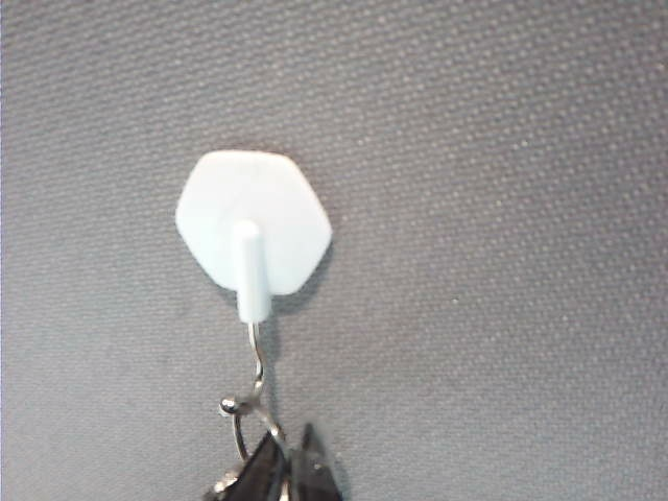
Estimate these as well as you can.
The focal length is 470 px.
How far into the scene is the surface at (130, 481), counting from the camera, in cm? It's 16.6 cm away.
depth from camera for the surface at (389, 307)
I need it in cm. It's roughly 11.6 cm from the lens.
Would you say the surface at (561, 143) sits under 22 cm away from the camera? Yes
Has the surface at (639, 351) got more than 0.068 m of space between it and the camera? Yes
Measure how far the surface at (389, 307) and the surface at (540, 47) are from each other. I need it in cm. Around 6.3 cm.
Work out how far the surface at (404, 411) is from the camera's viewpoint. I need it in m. Around 0.129 m.
